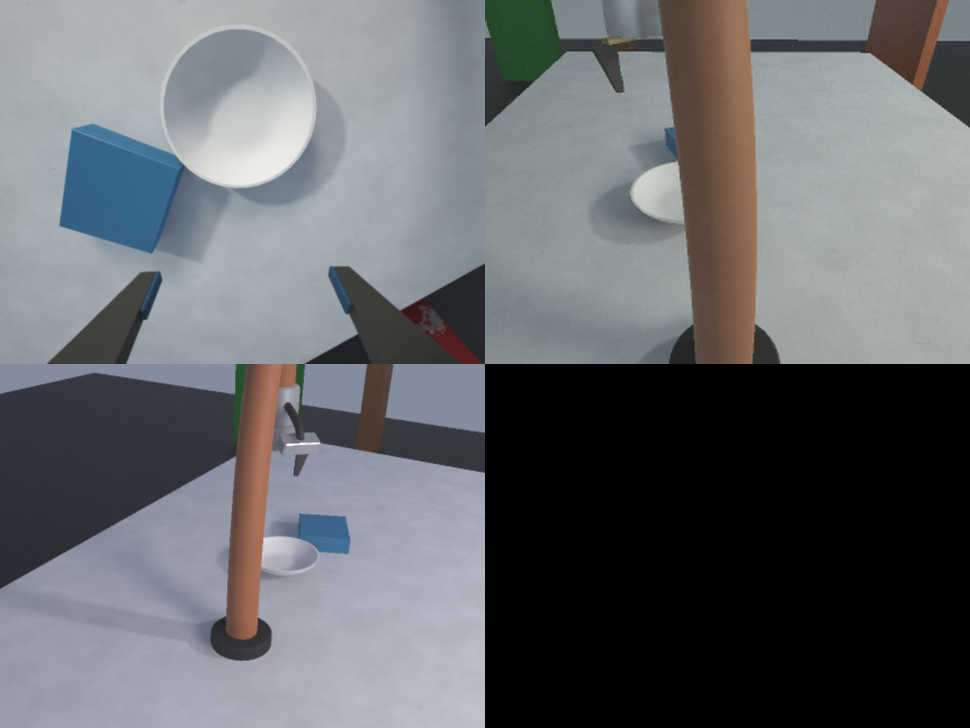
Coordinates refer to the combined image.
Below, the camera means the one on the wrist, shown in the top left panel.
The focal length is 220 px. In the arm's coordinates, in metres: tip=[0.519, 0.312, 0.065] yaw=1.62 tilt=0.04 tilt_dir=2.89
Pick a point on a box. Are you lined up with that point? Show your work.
Box: at (118, 187)
Where the gripper would land: (240, 167)
Error right in the picture ≈ -0.118 m
Error up in the picture ≈ -0.009 m
Picture right, in the arm's axes = (cos(yaw), sin(yaw)) = (cos(1.62), sin(1.62)) = (-0.049, 0.999)
Picture up, in the arm's axes = (-sin(yaw), cos(yaw)) = (-0.999, -0.049)
Move = error right × picture right + error up × picture up = -0.118 × (-0.049, 0.999) + (-0.009) × (-0.999, -0.049) = (0.015, -0.117) m
New position = tip + move = (0.519, 0.312) + (0.015, -0.117) = (0.534, 0.195) m
Length of the move = √(0.015² + (-0.117)²) = 0.118 m
Lined up (within 0.02 m)? 0.118 ≥ 0.02, so no
